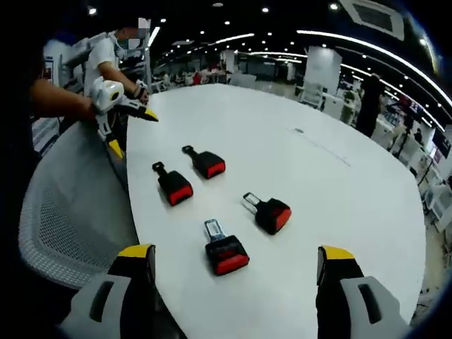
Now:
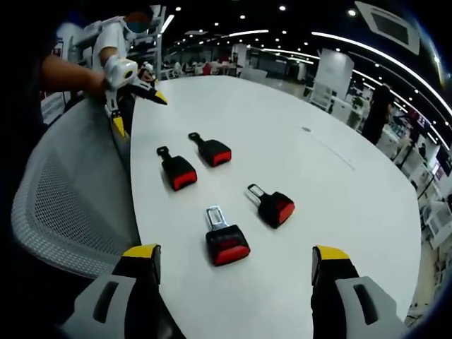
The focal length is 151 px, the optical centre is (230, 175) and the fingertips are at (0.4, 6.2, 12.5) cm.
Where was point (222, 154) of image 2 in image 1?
[216, 165]
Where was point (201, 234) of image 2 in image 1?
[201, 246]
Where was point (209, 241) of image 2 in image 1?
[208, 252]
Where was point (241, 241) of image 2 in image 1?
[239, 251]
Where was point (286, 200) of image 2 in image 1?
[282, 206]
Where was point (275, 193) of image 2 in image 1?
[270, 199]
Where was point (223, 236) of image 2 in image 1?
[222, 246]
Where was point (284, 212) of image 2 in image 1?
[281, 219]
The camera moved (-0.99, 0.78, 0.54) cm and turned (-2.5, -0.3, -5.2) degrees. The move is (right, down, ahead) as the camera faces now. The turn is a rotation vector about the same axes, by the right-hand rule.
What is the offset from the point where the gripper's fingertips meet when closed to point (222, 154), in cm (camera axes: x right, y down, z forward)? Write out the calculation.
In image 1: (216, 165)
Lens distortion: small
Without the rotation = (216, 165) rotated by (2.5, 0.3, 5.2) degrees = (218, 157)
Shift in x = 218 - 222 = -4 px, too small to triangulate
Estimated depth ≈ 30.8 cm
Right of the camera = (x - centre x) * depth / focal length = (222 - 230) * 30.8 / 151 = -1.6 cm
Down from the camera = (y - centre y) * depth / focal length = (154 - 175) * 30.8 / 151 = -4.3 cm
Offset = (right, down, depth) - fingertips = (-1.6, -4.3, 30.8) - (0.4, 6.2, 12.5) = (-2.0, -10.5, 18.3) cm
Between the fingers? no
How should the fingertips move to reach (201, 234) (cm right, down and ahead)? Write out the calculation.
In image 1: (201, 246)
Lens distortion: small
Without the rotation = (201, 246) rotated by (2.5, 0.3, 5.2) degrees = (196, 235)
Shift in x = 196 - 201 = -5 px, too small to triangulate
Estimated depth ≈ 21.0 cm
Right of the camera ≈ -4.3 cm
Down from the camera ≈ 8.8 cm
Offset = (right, down, depth) - fingertips = (-4.3, 8.8, 21.0) - (0.4, 6.2, 12.5) = (-4.7, 2.6, 8.5) cm
Between the fingers? no
